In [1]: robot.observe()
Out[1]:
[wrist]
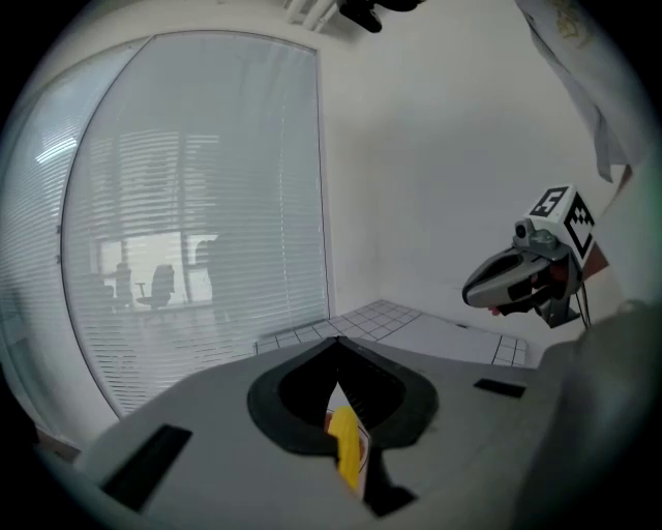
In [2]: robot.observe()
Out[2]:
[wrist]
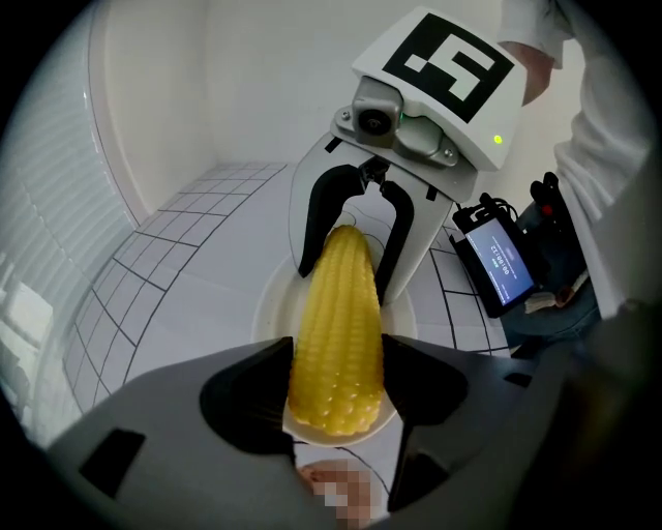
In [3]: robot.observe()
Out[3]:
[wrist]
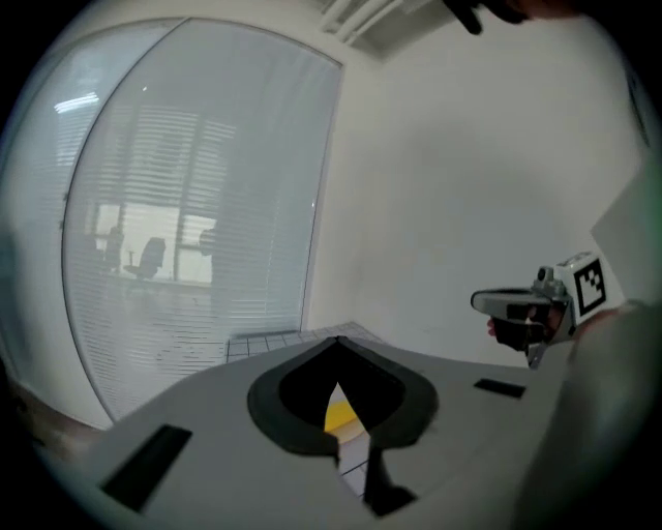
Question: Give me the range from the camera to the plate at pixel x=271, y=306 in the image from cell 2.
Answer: 12.1 centimetres

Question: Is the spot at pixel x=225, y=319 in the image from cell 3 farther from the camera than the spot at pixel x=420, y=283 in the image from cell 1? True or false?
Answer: false

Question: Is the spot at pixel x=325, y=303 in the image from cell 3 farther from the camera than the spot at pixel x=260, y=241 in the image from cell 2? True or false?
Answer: true

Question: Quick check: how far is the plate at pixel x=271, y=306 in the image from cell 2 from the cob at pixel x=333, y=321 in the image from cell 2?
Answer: 6.6 centimetres

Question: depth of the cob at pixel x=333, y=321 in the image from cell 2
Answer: 8.0 centimetres

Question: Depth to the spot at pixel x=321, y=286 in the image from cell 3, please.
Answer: 67.7 centimetres

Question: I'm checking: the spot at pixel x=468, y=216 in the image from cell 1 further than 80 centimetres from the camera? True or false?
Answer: false

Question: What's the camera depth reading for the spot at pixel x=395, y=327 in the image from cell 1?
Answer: 49.5 centimetres

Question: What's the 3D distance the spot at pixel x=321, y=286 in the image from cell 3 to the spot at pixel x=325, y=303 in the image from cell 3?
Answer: 8.4 centimetres

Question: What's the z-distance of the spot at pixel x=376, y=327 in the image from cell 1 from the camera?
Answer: 51.2 centimetres

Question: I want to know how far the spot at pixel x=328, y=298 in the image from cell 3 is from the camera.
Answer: 70.2 centimetres

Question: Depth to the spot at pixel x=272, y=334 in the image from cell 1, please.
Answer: 50.9 centimetres

